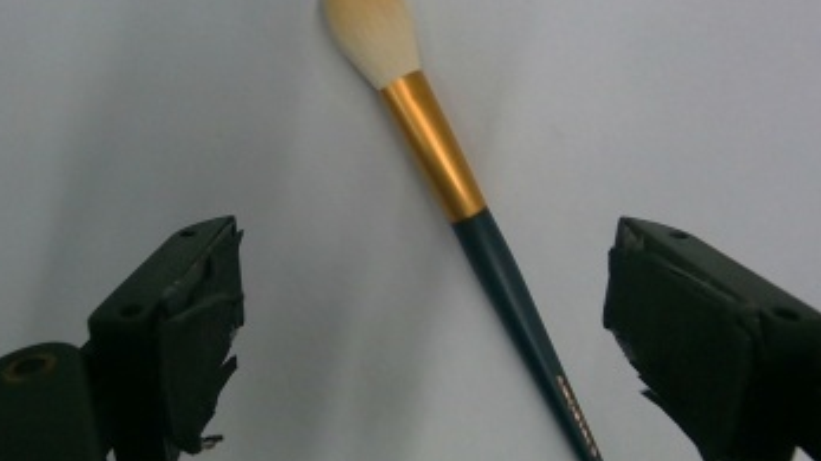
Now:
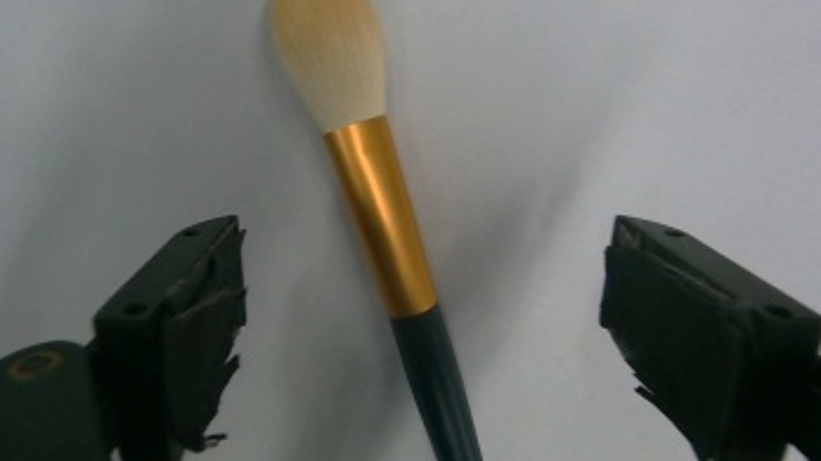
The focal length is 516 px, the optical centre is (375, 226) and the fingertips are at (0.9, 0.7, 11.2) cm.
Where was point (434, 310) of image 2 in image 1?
[484, 214]
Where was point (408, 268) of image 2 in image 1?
[458, 182]
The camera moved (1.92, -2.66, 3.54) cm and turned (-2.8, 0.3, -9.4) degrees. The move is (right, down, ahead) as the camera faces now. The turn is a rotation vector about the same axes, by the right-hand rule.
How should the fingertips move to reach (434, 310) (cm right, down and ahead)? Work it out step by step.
Match in image 1: (484, 214)
Lens distortion: small
Without the rotation = (484, 214) rotated by (2.8, -0.3, 9.4) degrees = (484, 207)
Disparity in y = 207 − 310 = -103 px
Pixels from centre = 207 − 226 = -19 px
Depth = (focal length × move down − pixels from centre × move ahead) ÷ disparity = (516 × (-2.66) − (-19) × 3.54) ÷ (-103) = (-1372.56 − (-67.26)) ÷ (-103) = -1305.3 ÷ (-103) = 12.7 cm
Right of the camera = (x − centre x) × depth ÷ focal length = (434 − 375) × 12.7 ÷ 516 = 1.5 cm
Down from the camera = (y − centre y) × depth ÷ focal length = (310 − 226) × 12.7 ÷ 516 = 2.1 cm
From the fingertips = (right, down, depth) − fingertips = (1.5, 2.1, 12.7) − (0.9, 0.7, 11.2) = (0.6, 1.4, 1.5) cm
If I closed now, would that point be between the fingertips? maybe
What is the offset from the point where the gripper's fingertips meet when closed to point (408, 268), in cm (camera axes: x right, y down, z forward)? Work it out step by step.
Match in image 1: (458, 182)
Lens distortion: small
Without the rotation = (458, 182) rotated by (2.8, -0.3, 9.4) degrees = (464, 171)
Disparity in y = 171 − 268 = -97 px
Pixels from centre = 171 − 226 = -55 px
Depth = (focal length × move down − pixels from centre × move ahead) ÷ disparity = (516 × (-2.66) − (-55) × 3.54) ÷ (-97) = (-1372.56 − (-194.7)) ÷ (-97) = -1177.86 ÷ (-97) = 12.1 cm
Right of the camera = (x − centre x) × depth ÷ focal length = (408 − 375) × 12.1 ÷ 516 = 0.8 cm
Down from the camera = (y − centre y) × depth ÷ focal length = (268 − 226) × 12.1 ÷ 516 = 1.0 cm
From the fingertips = (right, down, depth) − fingertips = (0.8, 1.0, 12.1) − (0.9, 0.7, 11.2) = (-0.1, 0.3, 0.9) cm
If I closed now, would that point be between the fingertips? maybe
